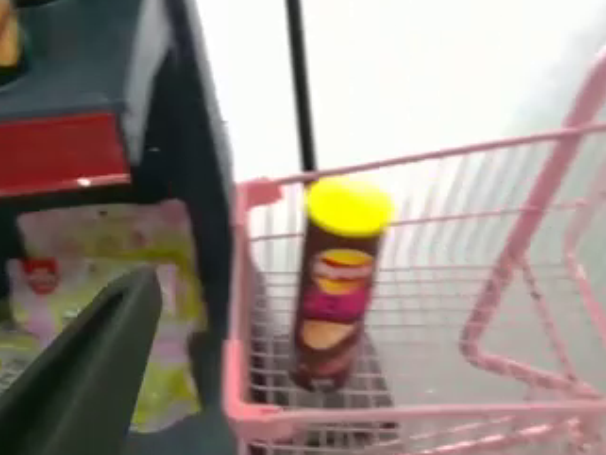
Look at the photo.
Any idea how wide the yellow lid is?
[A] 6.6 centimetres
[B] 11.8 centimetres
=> A
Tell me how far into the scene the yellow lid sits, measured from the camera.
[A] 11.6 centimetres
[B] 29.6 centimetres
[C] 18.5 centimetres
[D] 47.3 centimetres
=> D
